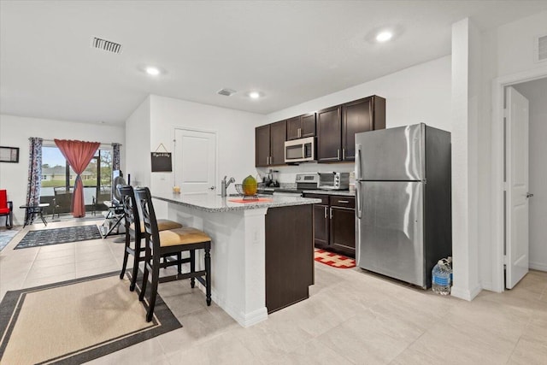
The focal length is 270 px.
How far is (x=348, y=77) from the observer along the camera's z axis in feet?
13.1

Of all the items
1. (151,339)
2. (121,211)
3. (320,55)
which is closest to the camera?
(151,339)

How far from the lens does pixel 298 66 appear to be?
142 inches

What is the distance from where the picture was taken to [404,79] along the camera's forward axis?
12.2 ft

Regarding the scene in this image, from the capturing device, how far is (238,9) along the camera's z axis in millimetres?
2381

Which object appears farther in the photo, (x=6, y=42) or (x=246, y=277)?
(x=6, y=42)

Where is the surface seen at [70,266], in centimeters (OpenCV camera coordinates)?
(-259, 107, 345)

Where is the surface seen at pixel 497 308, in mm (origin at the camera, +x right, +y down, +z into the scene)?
(1921, 1080, 2316)

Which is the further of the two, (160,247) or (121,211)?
(121,211)

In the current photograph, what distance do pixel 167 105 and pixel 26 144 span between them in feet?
14.7

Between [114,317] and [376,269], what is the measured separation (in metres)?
2.59

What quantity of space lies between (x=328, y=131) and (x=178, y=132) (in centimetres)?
272

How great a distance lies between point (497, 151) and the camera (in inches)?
106

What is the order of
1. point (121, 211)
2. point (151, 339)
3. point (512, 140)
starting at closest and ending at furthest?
point (151, 339), point (512, 140), point (121, 211)

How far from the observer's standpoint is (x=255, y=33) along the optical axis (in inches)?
109

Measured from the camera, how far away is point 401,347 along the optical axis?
5.82 ft

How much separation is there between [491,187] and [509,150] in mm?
394

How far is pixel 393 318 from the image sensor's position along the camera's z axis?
2141mm

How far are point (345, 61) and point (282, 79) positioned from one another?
0.99 meters

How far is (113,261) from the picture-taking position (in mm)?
3656

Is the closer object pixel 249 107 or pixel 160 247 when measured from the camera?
pixel 160 247

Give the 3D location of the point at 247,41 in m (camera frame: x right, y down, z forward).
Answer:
(-0.28, -1.53, 2.93)

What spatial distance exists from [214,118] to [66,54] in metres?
2.63
